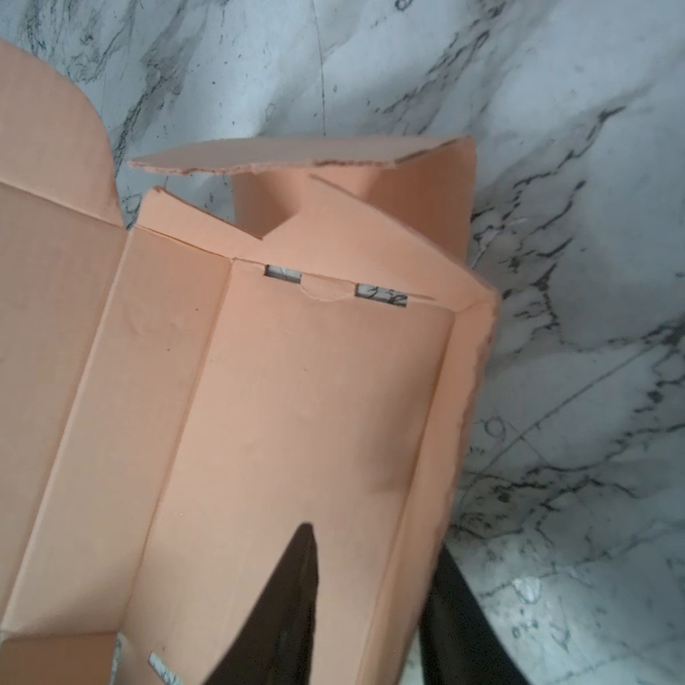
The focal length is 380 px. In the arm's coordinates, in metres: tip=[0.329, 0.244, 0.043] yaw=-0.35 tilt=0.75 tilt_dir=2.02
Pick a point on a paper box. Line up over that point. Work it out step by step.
Paper box: at (281, 385)
Where the gripper would land: (402, 527)
Offset right in the picture ≈ -0.047 m
Offset up in the picture ≈ 0.034 m
Picture right, in the arm's axes = (cos(yaw), sin(yaw)) = (cos(-0.35), sin(-0.35)) = (0.939, -0.343)
Picture up, in the arm's axes = (-sin(yaw), cos(yaw)) = (0.343, 0.939)
Move = offset right × picture right + offset up × picture up = -0.047 × (0.939, -0.343) + 0.034 × (0.343, 0.939) = (-0.032, 0.048) m
New position = tip + move = (0.329, 0.244) + (-0.032, 0.048) = (0.297, 0.292) m
Distance to move = √((-0.032)² + 0.048²) = 0.058 m
Lined up already (within 0.02 m)? 0.058 ≥ 0.02, so no
